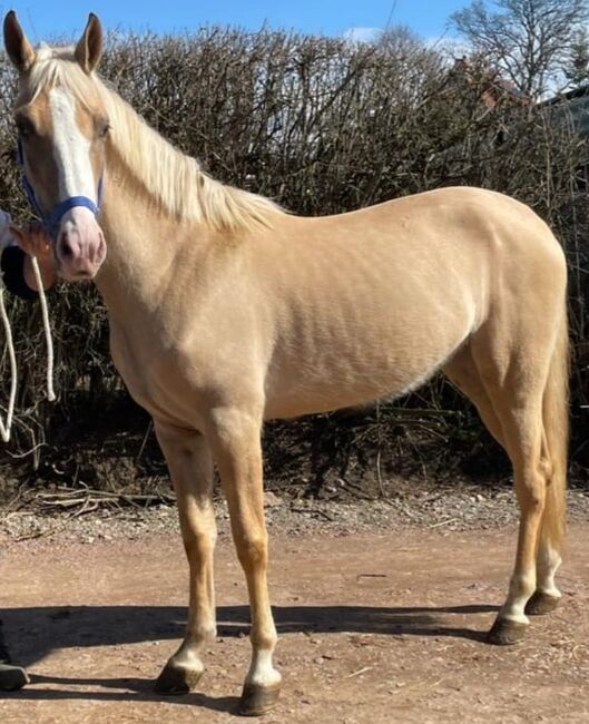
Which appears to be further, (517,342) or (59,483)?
(59,483)

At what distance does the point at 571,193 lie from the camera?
250 inches

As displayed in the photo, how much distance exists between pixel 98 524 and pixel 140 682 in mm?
2365

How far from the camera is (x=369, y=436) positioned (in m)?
6.17

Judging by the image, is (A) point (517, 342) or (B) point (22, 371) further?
(B) point (22, 371)

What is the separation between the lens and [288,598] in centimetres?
411

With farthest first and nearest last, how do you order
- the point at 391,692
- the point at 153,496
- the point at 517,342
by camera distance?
the point at 153,496
the point at 517,342
the point at 391,692

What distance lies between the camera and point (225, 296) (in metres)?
3.07

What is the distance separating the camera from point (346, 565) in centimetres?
466

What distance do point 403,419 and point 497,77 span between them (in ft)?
8.96

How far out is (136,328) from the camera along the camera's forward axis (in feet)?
9.93

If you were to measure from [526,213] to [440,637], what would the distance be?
1.87m

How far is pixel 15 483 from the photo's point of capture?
5.90 m

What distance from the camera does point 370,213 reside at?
12.0 feet

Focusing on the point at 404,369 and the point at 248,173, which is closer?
the point at 404,369

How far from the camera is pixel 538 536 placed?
3912 millimetres

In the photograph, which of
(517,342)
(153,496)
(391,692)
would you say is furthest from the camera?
(153,496)

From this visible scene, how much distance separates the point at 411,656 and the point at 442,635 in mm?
260

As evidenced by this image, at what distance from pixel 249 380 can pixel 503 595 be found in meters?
1.87

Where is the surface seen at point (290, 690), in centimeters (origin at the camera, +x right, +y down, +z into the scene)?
(-2, 119, 315)

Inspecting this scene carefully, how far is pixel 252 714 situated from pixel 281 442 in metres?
3.39

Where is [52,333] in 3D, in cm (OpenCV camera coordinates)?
(-162, -19, 584)

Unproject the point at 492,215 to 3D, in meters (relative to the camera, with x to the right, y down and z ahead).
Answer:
(0.85, -0.63, 3.72)
